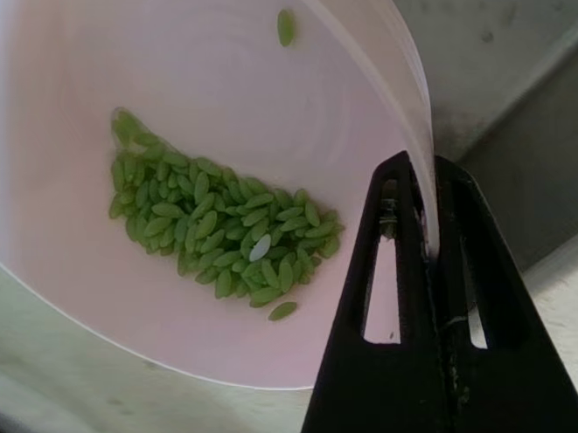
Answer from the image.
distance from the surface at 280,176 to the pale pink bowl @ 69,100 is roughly 0.061 meters
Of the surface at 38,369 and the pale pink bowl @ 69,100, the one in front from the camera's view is the pale pink bowl @ 69,100.
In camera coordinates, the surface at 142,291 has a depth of 0.172 meters.
